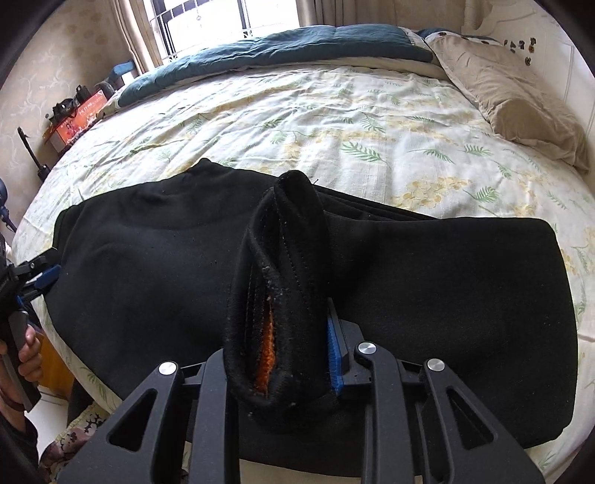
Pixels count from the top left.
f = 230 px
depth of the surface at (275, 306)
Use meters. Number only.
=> 0.085
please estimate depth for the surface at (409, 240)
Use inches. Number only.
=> 5.1
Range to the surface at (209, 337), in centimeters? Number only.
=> 11.9
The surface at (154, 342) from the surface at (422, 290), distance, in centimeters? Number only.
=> 16.9
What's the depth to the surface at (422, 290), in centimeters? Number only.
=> 11.5
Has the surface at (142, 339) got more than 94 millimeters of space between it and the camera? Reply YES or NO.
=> YES
